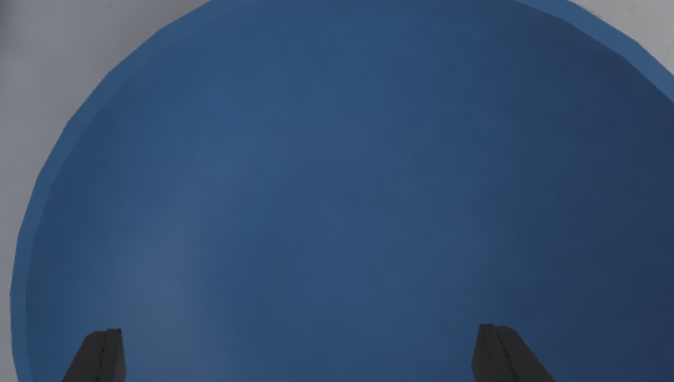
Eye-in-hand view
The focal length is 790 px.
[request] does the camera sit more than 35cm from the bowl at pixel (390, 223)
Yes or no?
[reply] No.
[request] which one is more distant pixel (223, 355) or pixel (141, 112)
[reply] Pixel (223, 355).
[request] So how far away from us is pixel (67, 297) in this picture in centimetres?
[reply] 15cm.
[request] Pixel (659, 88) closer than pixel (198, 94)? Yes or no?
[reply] Yes.
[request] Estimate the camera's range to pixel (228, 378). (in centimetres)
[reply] 18cm.
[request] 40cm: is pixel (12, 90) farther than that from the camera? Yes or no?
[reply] No.
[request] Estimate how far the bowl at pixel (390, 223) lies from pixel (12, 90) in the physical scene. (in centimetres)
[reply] 9cm.
